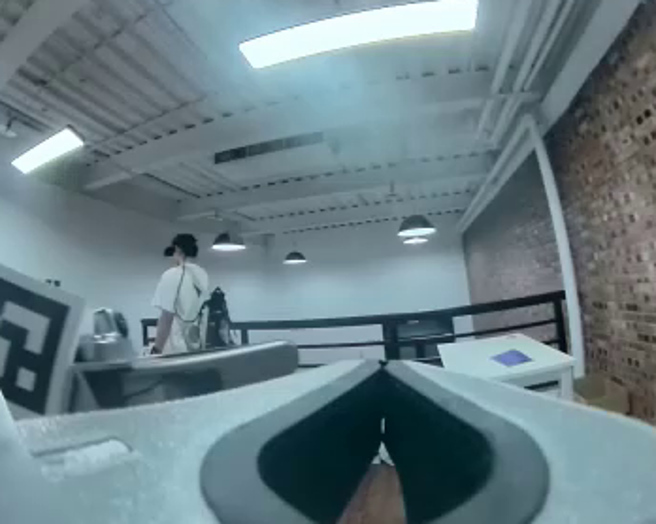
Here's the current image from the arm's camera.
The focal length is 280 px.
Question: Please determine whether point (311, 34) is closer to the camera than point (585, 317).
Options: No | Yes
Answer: Yes

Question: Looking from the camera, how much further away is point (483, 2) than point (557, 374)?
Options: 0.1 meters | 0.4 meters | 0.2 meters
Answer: 0.2 meters

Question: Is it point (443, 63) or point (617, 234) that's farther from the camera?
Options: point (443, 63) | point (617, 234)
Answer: point (443, 63)

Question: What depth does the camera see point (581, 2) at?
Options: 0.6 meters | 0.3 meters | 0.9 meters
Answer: 0.9 meters

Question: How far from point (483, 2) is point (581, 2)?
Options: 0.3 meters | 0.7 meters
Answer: 0.7 meters

